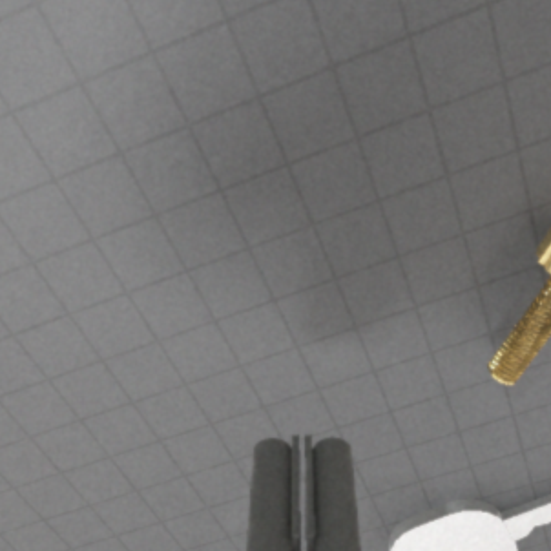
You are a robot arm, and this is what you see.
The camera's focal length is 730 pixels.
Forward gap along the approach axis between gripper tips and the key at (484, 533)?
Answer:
1.5 inches
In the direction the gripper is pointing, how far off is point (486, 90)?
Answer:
1.4 inches
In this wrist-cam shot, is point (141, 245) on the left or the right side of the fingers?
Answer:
Left
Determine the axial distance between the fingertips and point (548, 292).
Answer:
1.1 inches
